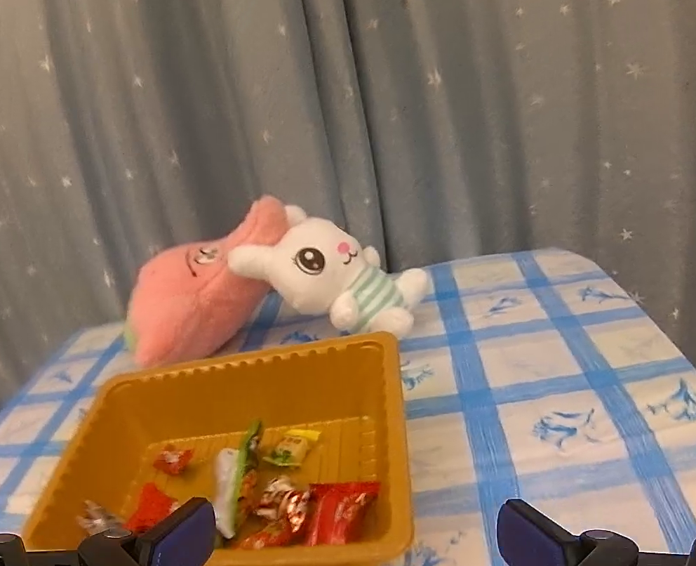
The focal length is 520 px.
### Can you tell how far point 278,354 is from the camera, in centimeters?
The range from the camera to point 278,354 is 42.1cm.

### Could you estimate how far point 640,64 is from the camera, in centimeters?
In this image, the depth of point 640,64 is roughly 62.6cm.

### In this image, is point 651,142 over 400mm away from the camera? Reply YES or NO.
YES

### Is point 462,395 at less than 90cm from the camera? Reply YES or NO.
YES

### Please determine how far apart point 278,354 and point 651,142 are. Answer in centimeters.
Point 278,354 and point 651,142 are 62.8cm apart.

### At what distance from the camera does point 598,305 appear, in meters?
Seen from the camera, point 598,305 lies at a depth of 0.535m.

